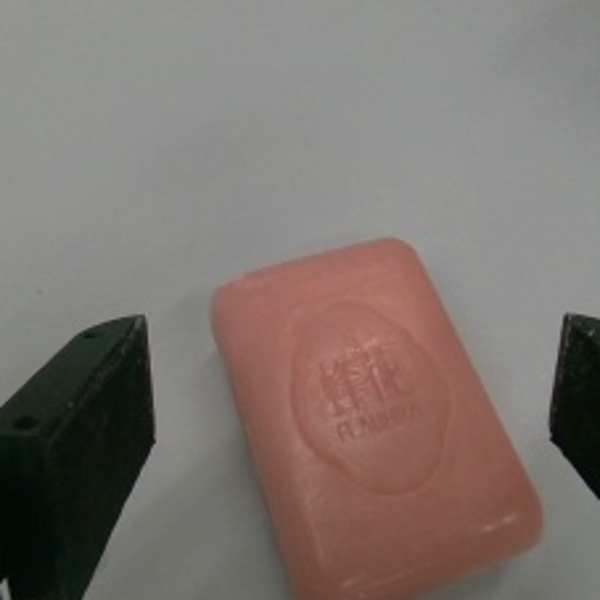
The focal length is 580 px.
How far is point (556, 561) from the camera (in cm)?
13.2
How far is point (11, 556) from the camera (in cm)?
6.8
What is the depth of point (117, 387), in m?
0.084
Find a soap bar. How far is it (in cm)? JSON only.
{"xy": [400, 495], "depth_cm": 11.2}
